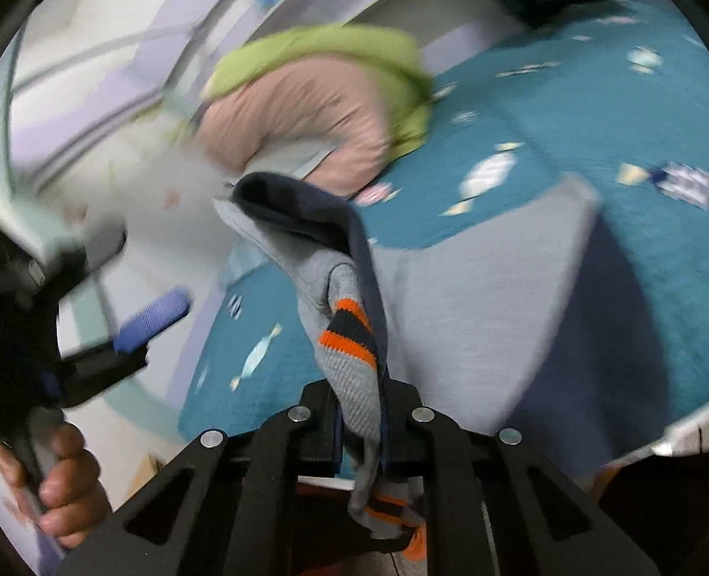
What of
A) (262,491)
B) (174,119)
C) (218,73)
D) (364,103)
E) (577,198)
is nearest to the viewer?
(262,491)

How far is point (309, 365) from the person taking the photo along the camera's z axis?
0.401 m

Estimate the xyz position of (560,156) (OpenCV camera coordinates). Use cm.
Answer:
(26.3, -17.0, 26.4)

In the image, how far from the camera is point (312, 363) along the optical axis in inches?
15.66

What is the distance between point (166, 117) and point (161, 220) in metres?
0.598

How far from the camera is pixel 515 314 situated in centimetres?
21.4

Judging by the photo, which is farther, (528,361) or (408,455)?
(528,361)

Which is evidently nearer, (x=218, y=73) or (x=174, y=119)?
(x=218, y=73)

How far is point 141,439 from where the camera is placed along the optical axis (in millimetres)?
543

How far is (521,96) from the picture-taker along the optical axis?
39.4cm

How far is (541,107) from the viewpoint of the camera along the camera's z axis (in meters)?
0.335

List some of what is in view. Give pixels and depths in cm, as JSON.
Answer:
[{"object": "sweater", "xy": [485, 303], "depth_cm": 24.1}]

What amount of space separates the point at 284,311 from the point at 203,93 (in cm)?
68.2

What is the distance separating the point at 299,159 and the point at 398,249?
0.410 m

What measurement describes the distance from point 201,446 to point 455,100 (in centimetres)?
83.1

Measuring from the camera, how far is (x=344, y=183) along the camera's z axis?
2.019 ft

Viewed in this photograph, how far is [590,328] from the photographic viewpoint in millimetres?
158

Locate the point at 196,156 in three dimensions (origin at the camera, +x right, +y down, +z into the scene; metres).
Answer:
(-0.702, -0.585, 1.023)
